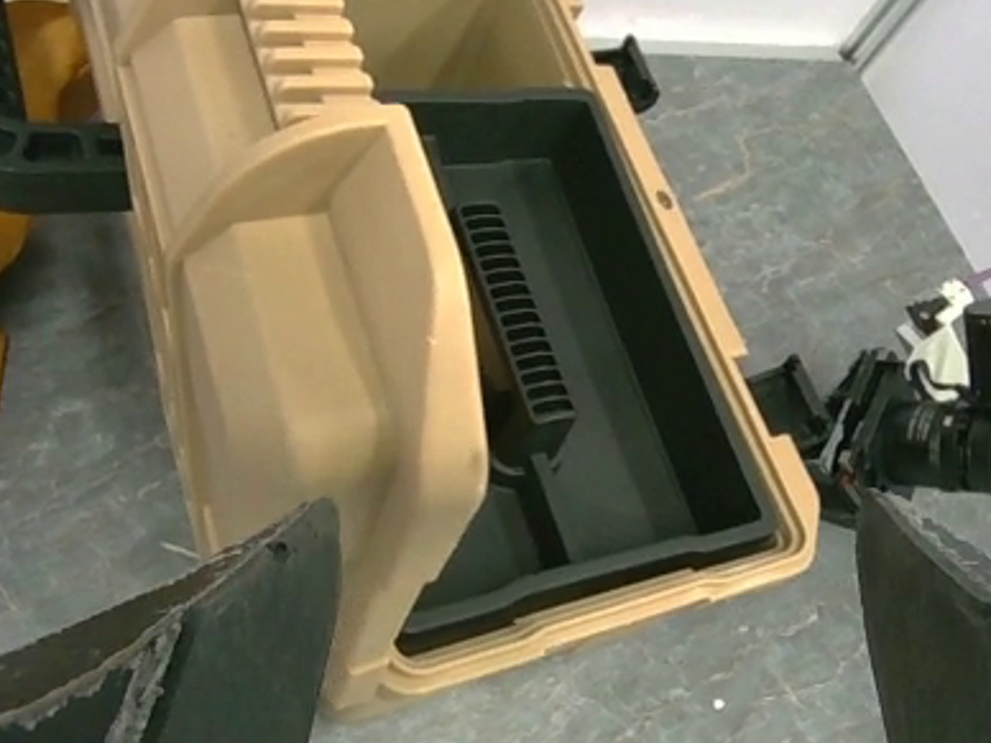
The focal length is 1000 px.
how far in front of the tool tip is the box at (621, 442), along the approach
0.246 metres
